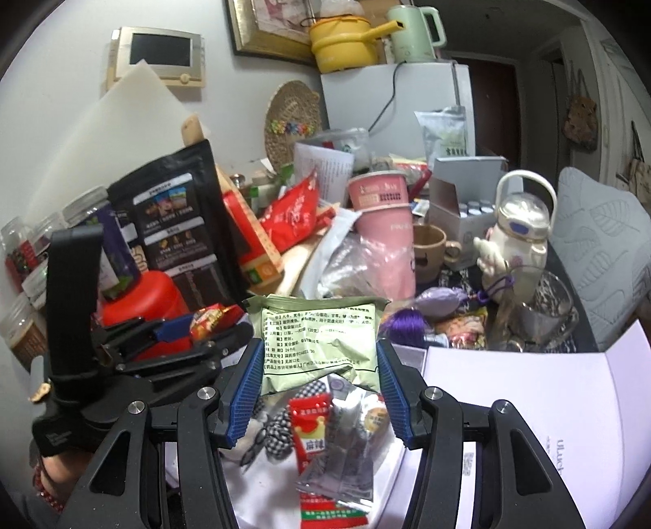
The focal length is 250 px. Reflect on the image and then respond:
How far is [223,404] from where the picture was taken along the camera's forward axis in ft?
0.22

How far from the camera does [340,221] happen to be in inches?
12.68

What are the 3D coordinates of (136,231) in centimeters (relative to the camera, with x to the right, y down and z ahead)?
(-23.2, -5.8, 24.9)

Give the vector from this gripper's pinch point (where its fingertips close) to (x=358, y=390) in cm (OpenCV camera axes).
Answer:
(2.8, 5.0, 4.6)

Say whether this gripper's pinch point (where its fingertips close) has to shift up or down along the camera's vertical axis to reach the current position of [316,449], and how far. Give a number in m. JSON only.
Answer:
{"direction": "down", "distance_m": 0.115}

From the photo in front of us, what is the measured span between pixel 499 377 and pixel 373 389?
15.1 centimetres

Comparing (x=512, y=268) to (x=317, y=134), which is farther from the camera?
(x=317, y=134)

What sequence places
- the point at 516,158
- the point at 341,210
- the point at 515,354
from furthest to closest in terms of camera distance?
the point at 516,158 → the point at 341,210 → the point at 515,354

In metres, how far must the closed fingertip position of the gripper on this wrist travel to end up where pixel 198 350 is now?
0.08

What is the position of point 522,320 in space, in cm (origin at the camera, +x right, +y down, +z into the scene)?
(19.9, 4.2, 18.5)

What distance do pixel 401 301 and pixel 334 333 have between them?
8.12 inches

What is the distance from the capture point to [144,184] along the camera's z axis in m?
0.23

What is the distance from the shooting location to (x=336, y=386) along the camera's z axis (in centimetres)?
18.4

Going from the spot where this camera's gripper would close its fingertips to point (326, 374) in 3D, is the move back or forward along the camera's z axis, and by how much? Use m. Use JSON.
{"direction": "back", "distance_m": 0.022}

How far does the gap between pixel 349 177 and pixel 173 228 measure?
28.3 cm

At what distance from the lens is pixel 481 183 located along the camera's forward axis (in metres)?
0.39

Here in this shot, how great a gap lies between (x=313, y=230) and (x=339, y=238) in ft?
0.20

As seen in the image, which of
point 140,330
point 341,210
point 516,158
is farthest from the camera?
point 516,158

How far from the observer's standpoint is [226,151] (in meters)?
0.53

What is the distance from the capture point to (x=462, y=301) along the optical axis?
27.1 centimetres

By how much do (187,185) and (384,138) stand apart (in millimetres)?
711

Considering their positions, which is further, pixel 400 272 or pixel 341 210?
pixel 341 210

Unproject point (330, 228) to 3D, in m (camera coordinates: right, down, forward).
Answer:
(0.014, -0.067, 0.336)

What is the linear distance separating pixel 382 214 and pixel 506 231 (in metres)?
0.17

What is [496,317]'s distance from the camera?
23.0cm

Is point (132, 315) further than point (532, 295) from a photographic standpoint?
No

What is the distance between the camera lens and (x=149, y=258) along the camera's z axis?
26.2cm
